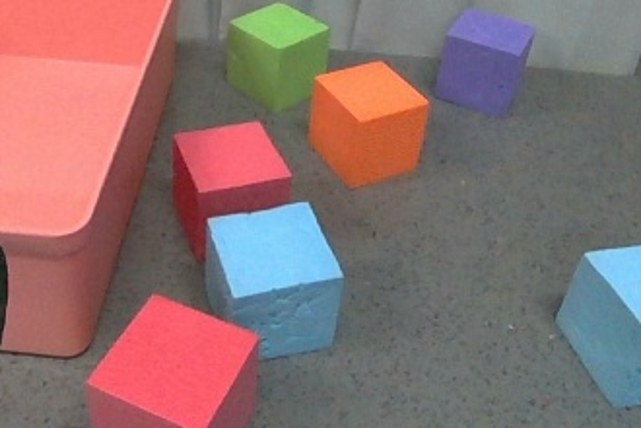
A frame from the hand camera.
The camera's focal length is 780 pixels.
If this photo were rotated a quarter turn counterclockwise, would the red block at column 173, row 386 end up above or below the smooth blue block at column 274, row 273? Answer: below
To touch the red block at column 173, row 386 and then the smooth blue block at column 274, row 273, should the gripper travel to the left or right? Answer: right
